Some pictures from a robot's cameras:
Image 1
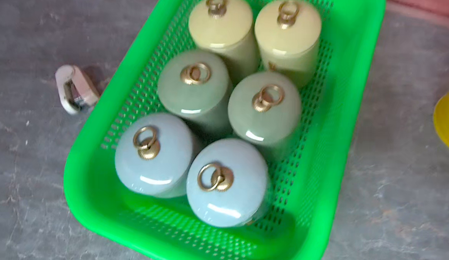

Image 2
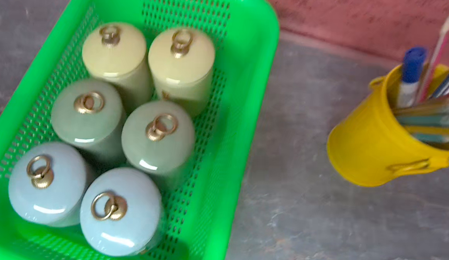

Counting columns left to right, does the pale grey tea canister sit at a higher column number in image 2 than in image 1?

no

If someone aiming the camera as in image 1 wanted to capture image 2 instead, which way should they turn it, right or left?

right

